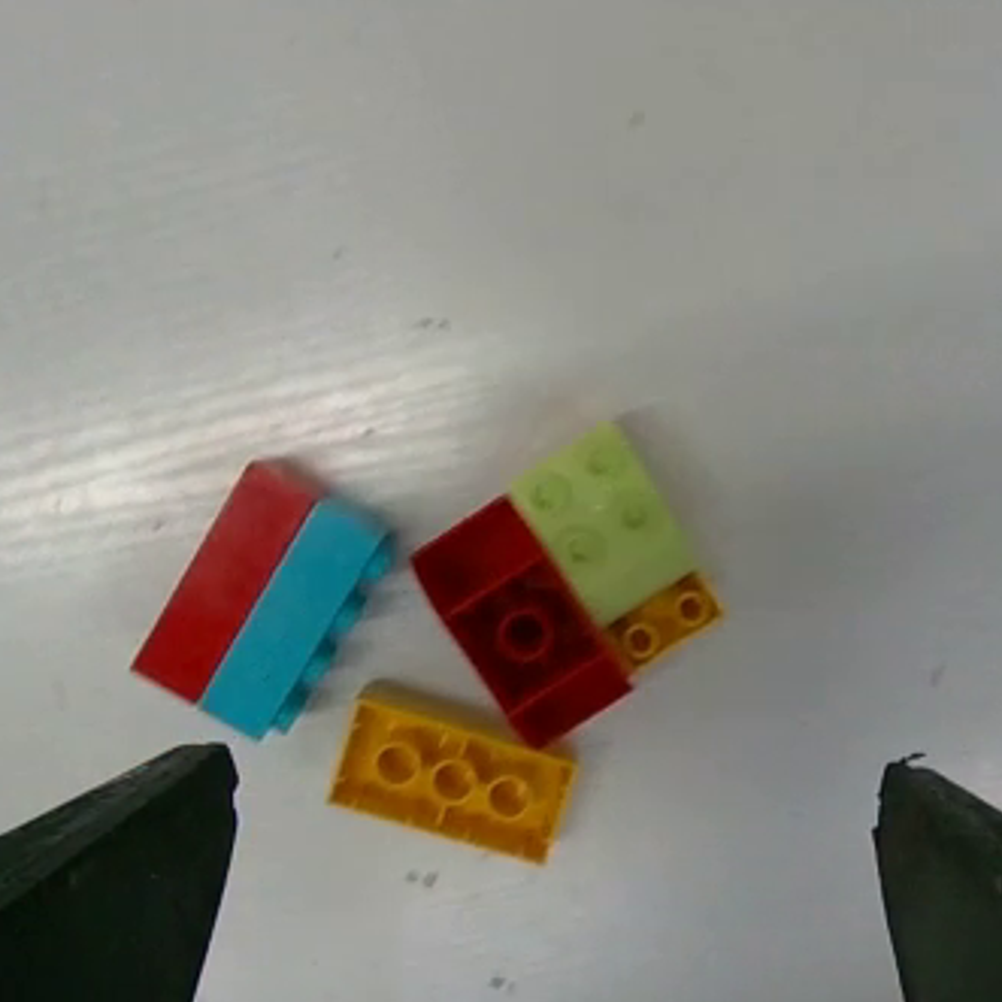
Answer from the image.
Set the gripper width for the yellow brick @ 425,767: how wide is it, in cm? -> 3.5 cm
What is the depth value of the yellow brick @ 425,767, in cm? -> 33.2 cm
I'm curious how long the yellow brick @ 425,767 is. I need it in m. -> 0.063 m
